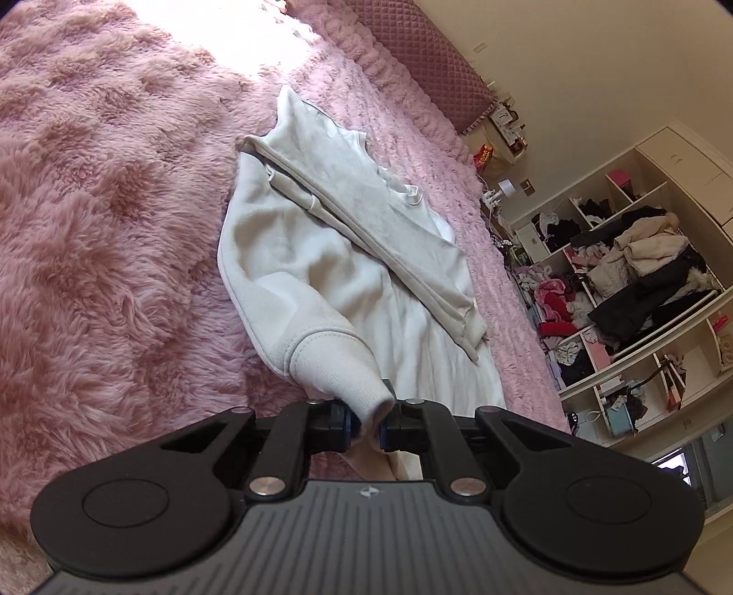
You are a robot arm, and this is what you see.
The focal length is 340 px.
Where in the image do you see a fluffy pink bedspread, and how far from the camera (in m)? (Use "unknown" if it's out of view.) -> (101, 220), 0.154 metres
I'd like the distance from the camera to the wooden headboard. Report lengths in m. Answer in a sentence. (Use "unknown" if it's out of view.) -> unknown
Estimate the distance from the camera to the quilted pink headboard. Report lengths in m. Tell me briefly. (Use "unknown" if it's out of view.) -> Around 1.676 metres.
